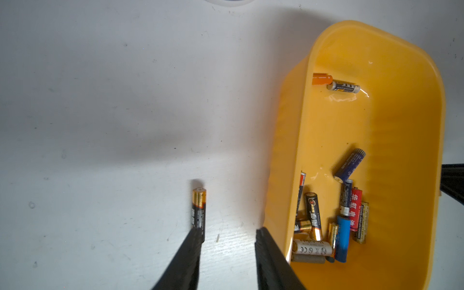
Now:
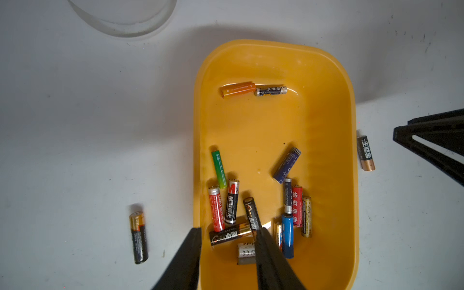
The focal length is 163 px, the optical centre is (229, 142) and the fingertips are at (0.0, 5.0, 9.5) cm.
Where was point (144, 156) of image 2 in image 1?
[213, 130]
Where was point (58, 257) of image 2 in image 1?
[110, 223]
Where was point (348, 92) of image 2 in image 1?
[440, 99]
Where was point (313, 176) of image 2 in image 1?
[372, 181]
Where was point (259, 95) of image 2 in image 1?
[333, 89]
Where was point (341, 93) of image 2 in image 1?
[431, 100]
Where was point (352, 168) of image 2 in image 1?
[435, 176]
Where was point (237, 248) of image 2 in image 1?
[295, 244]
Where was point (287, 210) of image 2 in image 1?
[345, 211]
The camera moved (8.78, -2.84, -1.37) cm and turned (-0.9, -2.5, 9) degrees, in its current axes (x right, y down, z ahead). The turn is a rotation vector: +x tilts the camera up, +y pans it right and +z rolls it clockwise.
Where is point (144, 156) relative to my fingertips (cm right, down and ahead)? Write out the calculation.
Match in image 1: (213, 130)
Lens distortion: small
With the camera's turn undone = (213, 130) rotated by (0.9, 2.5, -9) degrees = (218, 130)
Parallax in x = 218 − 144 = 74 px
Pixels from centre = 218 − 229 = -11 px
Depth = (focal length × move right − pixels from centre × move ahead) ÷ parallax = (163 × 8.78 − (-11) × (-1.37)) ÷ 74 = (1431.14 − 15.07) ÷ 74 = 1416.07 ÷ 74 = 19.1 cm
Right of the camera = (x − centre x) × depth ÷ focal length = (144 − 229) × 19.1 ÷ 163 = -10.0 cm
Down from the camera = (y − centre y) × depth ÷ focal length = (156 − 142) × 19.1 ÷ 163 = 1.6 cm
Offset = (right, down, depth) − fingertips = (-10.0, 1.6, 19.1) − (0.0, 5.0, 9.5) = (-10.0, -3.4, 9.6) cm
Would closing now pinch that exact spot? no
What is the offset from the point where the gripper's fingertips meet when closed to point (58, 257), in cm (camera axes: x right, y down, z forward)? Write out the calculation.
Match in image 1: (110, 223)
Lens distortion: small
With the camera's turn undone = (110, 223) rotated by (0.9, 2.5, -9) degrees = (135, 234)
Parallax in x = 135 − 58 = 77 px
Pixels from centre = 135 − 229 = -94 px
Depth = (focal length × move right − pixels from centre × move ahead) ÷ parallax = (163 × 8.78 − (-94) × (-1.37)) ÷ 77 = (1431.14 − 128.78) ÷ 77 = 1302.36 ÷ 77 = 16.9 cm
Right of the camera ≈ -17.9 cm
Down from the camera ≈ 11.2 cm
Offset = (right, down, depth) − fingertips = (-17.9, 11.2, 16.9) − (0.0, 5.0, 9.5) = (-17.9, 6.2, 7.4) cm
Would closing now pinch that exact spot? no
